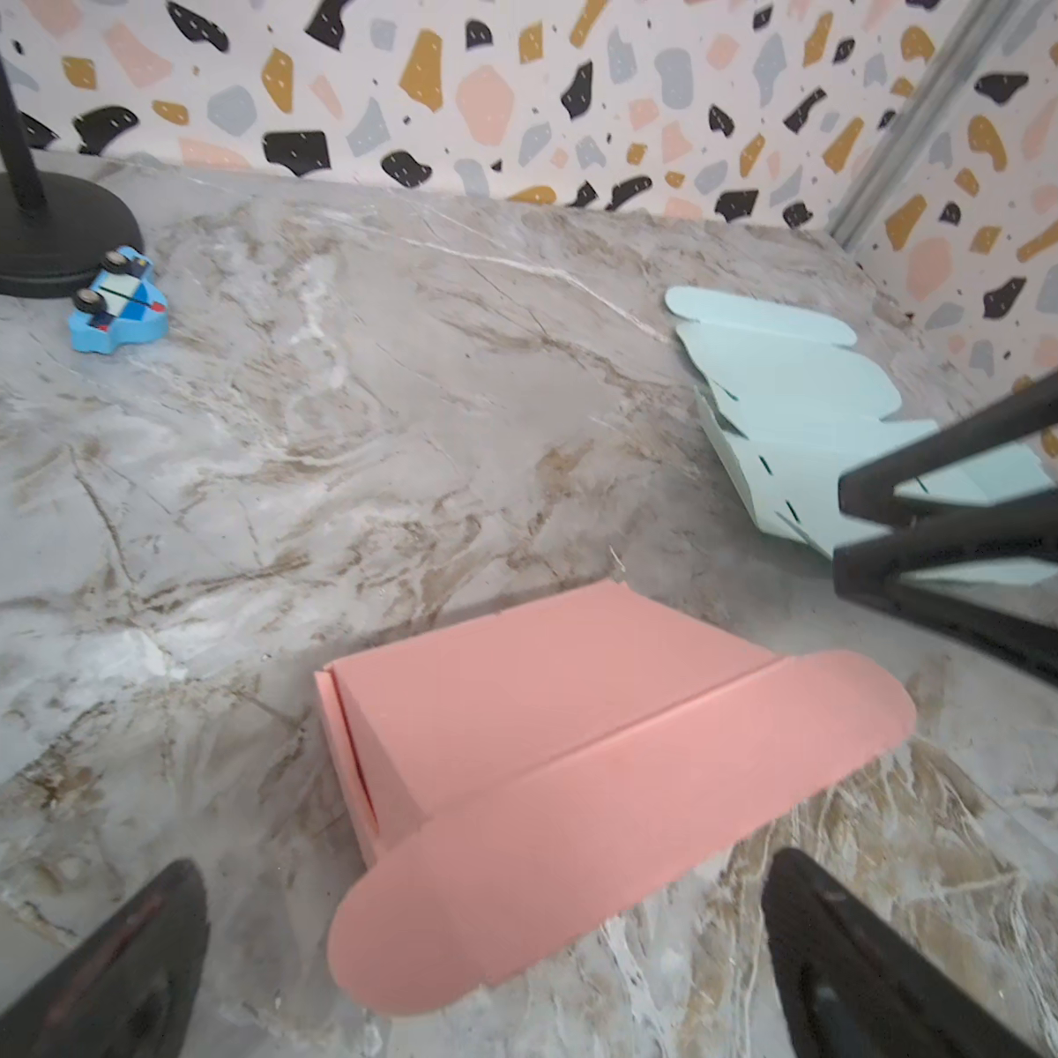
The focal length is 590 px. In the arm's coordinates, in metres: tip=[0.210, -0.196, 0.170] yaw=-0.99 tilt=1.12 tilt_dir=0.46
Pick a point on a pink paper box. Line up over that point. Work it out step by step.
Pink paper box: at (566, 743)
Spot straight below the gripper: (421, 939)
Offset right in the image ≈ 0.043 m
Offset up in the image ≈ 0.048 m
Image right, in the arm's axes = (cos(yaw), sin(yaw)) = (cos(-0.99), sin(-0.99)) = (0.549, -0.836)
Image up, in the arm's axes = (-sin(yaw), cos(yaw)) = (0.836, 0.549)
Move = offset right · image right + offset up · image up = 0.043 · (0.549, -0.836) + 0.048 · (0.836, 0.549) = (0.064, -0.010) m
New position = tip + move = (0.210, -0.196) + (0.064, -0.010) = (0.274, -0.206) m
Length of the move = √(0.064² + (-0.010)²) = 0.065 m
Lined up before the move (within 0.02 m)? 0.065 ≥ 0.02, so no
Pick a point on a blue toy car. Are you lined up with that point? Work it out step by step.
Blue toy car: at (119, 314)
Spot straight below the gripper: (421, 939)
Offset right in the image ≈ -0.177 m
Offset up in the image ≈ 0.300 m
Image right, in the arm's axes = (cos(yaw), sin(yaw)) = (cos(-0.99), sin(-0.99)) = (0.549, -0.836)
Image up, in the arm's axes = (-sin(yaw), cos(yaw)) = (0.836, 0.549)
Move = offset right · image right + offset up · image up = -0.177 · (0.549, -0.836) + 0.300 · (0.836, 0.549) = (0.154, 0.313) m
New position = tip + move = (0.210, -0.196) + (0.154, 0.313) = (0.364, 0.117) m
Length of the move = √(0.154² + 0.313²) = 0.349 m
Lined up (within 0.02 m)? 0.349 ≥ 0.02, so no
